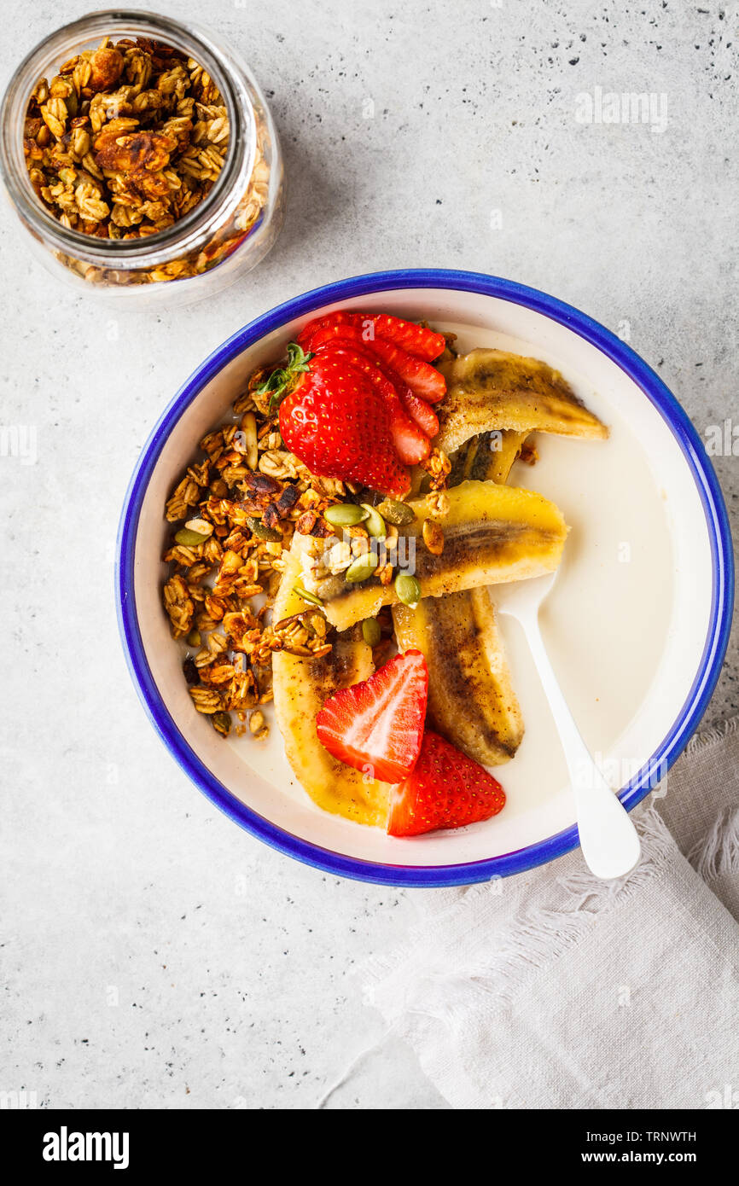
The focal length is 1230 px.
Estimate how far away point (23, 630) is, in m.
0.389
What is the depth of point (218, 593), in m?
0.364
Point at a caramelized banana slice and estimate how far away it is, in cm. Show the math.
Location: (305, 707)
Opposite edges: (288, 555), (347, 818)
Apparent size = √((347 − 288)² + (818 − 555)²) = 270 px
Actual size ≈ 7.9 cm
Distance = focal length × actual size / apparent size = 1230 × 7.9 / 270 = 36.0 cm
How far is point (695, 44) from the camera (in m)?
0.381
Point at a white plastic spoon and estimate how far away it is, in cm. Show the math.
Location: (584, 775)
Opposite edges: (516, 583), (620, 874)
Apparent size = √((620 − 516)² + (874 − 583)²) = 309 px
Actual size ≈ 8.7 cm
Distance = focal length × actual size / apparent size = 1230 × 8.7 / 309 = 34.6 cm
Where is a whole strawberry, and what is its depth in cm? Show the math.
Location: (343, 428)
Opposite edges: (303, 376), (401, 497)
Apparent size = √((401 − 303)² + (497 − 376)²) = 156 px
Actual size ≈ 4.3 cm
Distance = focal length × actual size / apparent size = 1230 × 4.3 / 156 = 33.9 cm
